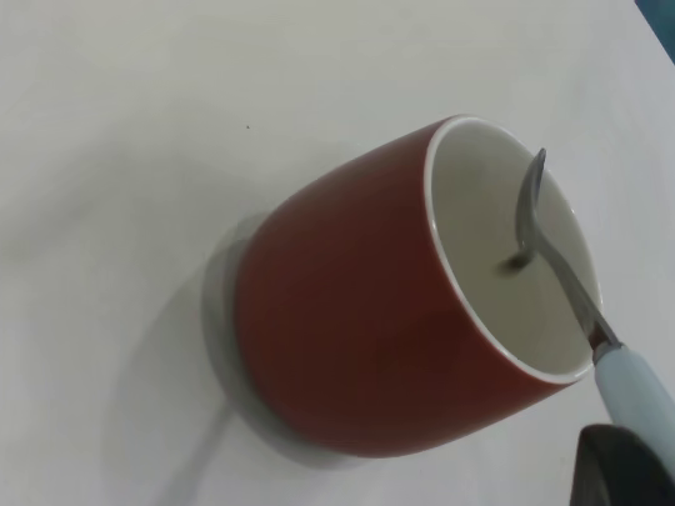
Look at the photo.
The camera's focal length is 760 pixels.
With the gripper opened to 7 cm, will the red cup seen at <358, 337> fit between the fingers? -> no
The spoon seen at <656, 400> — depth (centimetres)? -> Its depth is about 12.7 cm.
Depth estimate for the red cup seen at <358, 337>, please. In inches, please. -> It's 7.9 in away.
